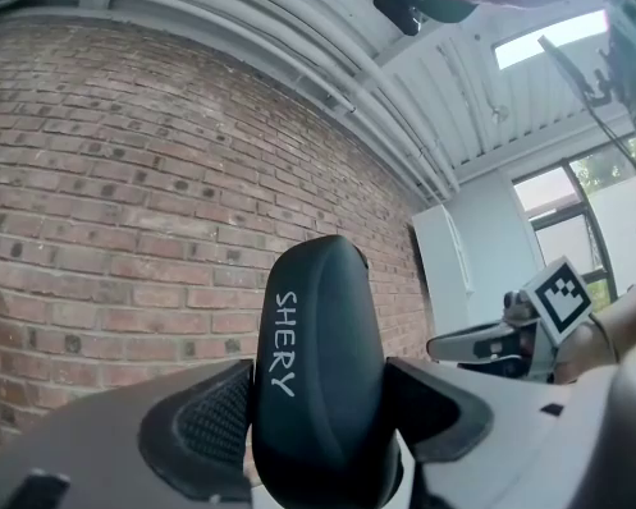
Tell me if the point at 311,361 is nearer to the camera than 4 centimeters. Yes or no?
No.
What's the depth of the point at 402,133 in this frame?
Approximately 135.0 centimeters.
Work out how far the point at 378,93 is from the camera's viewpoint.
Approximately 124.0 centimeters.
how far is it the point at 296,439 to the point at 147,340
Approximately 44.0 centimeters.
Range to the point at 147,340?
Approximately 30.9 centimeters.
